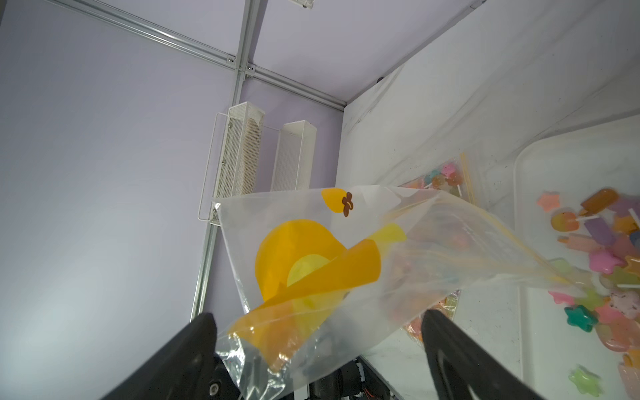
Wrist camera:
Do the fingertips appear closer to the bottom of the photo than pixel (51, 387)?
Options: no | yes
no
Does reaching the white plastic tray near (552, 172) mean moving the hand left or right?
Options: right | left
right
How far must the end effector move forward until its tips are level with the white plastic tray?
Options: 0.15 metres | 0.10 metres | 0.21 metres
0.21 metres
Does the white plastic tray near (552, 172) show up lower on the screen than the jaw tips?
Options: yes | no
no
